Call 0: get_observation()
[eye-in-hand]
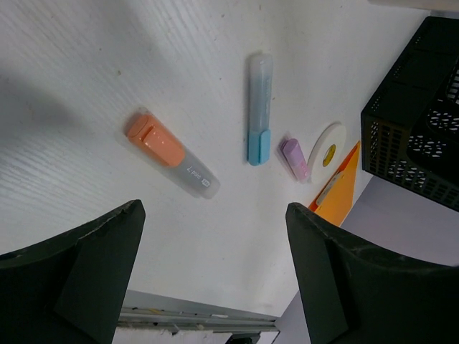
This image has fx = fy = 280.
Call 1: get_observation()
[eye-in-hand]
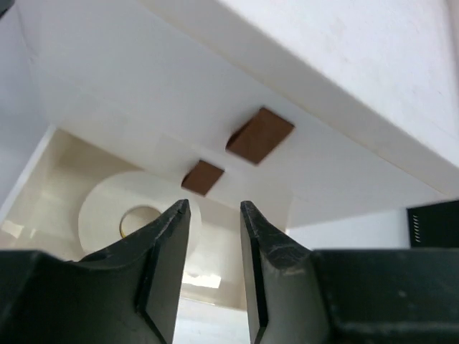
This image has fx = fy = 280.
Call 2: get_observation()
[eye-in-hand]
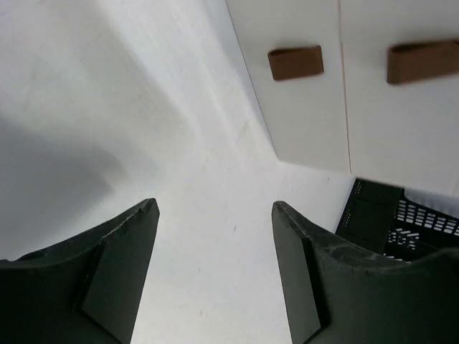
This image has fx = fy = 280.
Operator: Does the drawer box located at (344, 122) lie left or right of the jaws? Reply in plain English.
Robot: With respect to the fingers, the drawer box located at (344, 122) is located on the right.
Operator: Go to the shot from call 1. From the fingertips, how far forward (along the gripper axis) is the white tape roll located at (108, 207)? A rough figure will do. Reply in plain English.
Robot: Moving straight along its axis, the tool tip reaches the level of the white tape roll located at (108, 207) after 7 cm.
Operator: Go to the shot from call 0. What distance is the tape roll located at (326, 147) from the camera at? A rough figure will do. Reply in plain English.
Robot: The distance from the camera to the tape roll located at (326, 147) is 45 cm.
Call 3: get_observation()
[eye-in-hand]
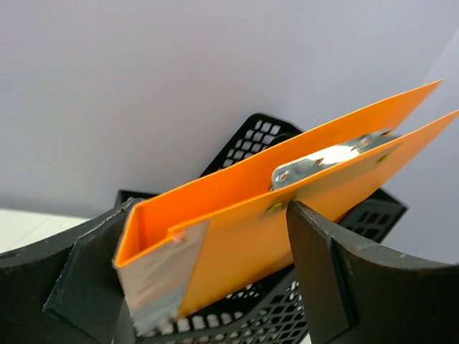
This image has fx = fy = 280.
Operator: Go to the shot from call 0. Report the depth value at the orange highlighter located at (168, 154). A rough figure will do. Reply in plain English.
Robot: The distance between the lens and the orange highlighter located at (168, 154) is 21 cm.
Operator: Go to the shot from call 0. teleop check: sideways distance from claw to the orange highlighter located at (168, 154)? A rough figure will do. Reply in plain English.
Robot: The side-to-side move that centers the gripper on the orange highlighter located at (168, 154) is 4 cm left.
